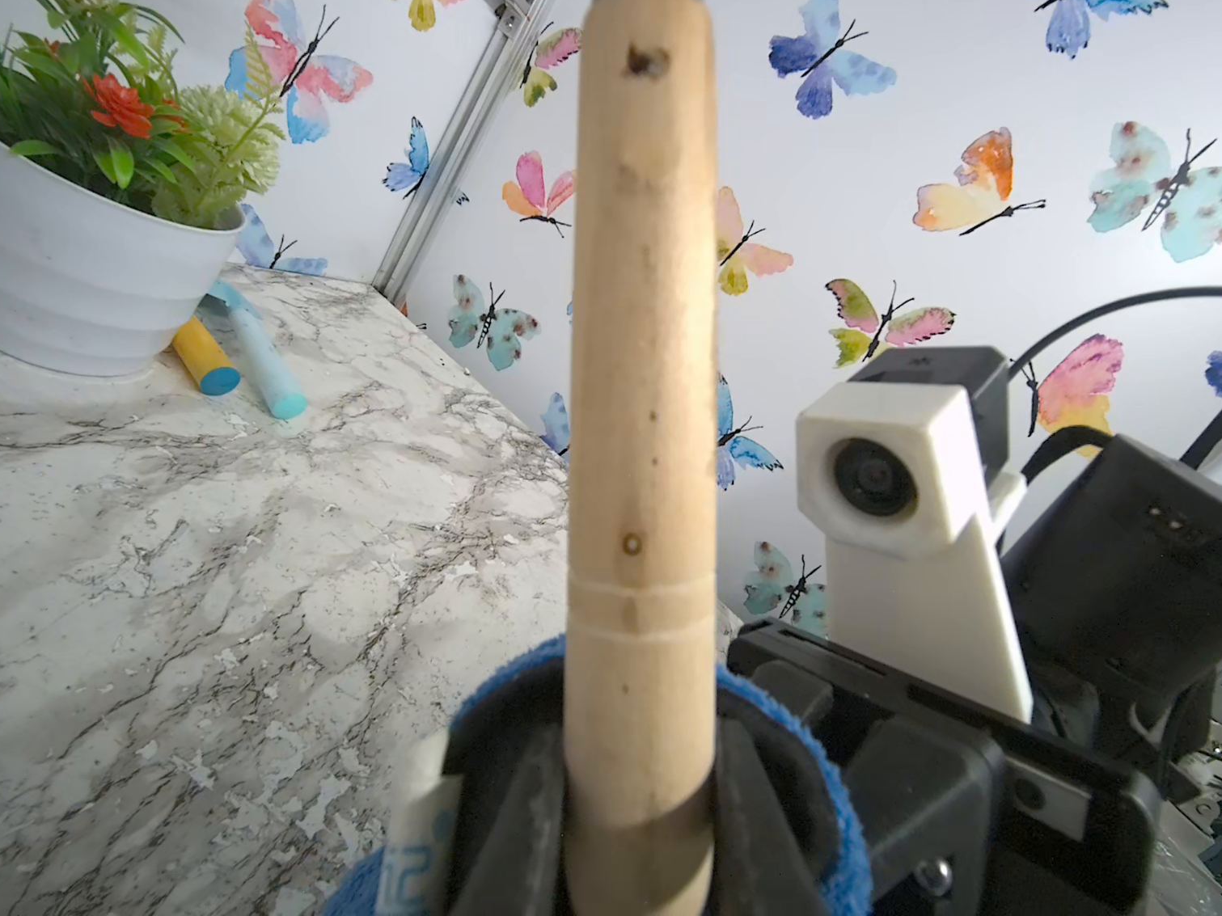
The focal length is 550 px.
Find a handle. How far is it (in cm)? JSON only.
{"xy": [640, 473], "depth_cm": 6.4}
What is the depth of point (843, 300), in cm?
62.7
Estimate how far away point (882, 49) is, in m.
0.574
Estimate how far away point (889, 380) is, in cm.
11.2
